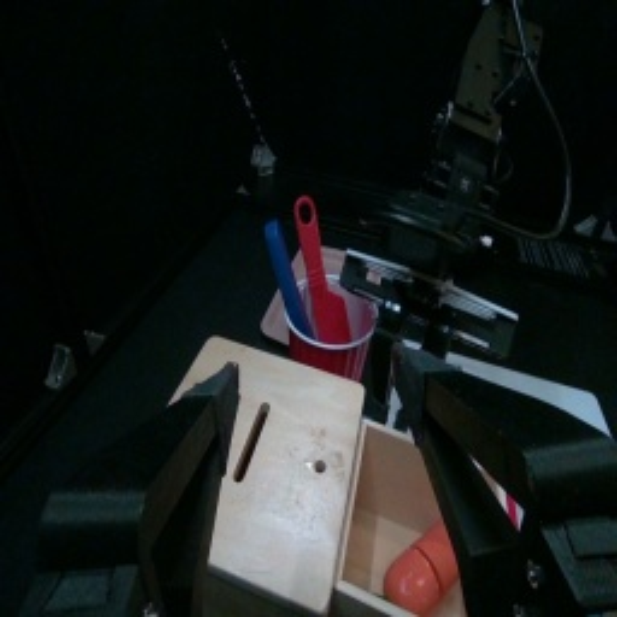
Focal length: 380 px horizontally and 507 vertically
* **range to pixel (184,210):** 65 centimetres.
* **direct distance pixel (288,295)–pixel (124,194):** 28 centimetres.
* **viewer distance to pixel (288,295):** 39 centimetres.
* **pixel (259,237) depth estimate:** 70 centimetres.
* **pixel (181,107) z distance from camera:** 60 centimetres.
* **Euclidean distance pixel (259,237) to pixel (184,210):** 14 centimetres.
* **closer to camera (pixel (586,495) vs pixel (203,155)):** Pixel (586,495).
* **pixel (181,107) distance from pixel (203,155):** 9 centimetres.
